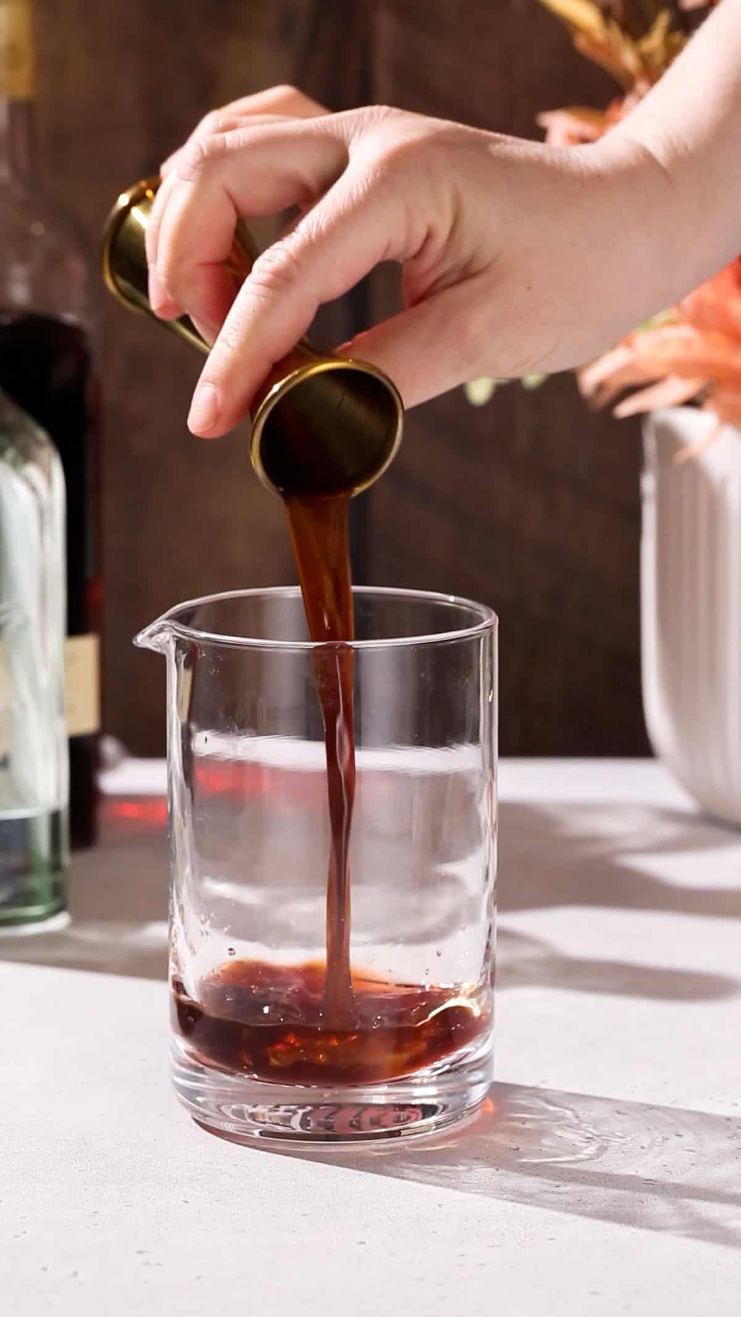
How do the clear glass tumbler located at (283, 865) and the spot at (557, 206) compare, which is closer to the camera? It's the clear glass tumbler located at (283, 865).
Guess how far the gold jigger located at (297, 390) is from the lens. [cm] Roughly 75.6cm.
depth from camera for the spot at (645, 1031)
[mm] The depth is 825mm.
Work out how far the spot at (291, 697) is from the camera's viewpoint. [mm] Around 717mm.
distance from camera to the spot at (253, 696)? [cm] Depth: 72.2cm.
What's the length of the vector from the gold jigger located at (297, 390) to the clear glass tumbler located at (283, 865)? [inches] 5.4in
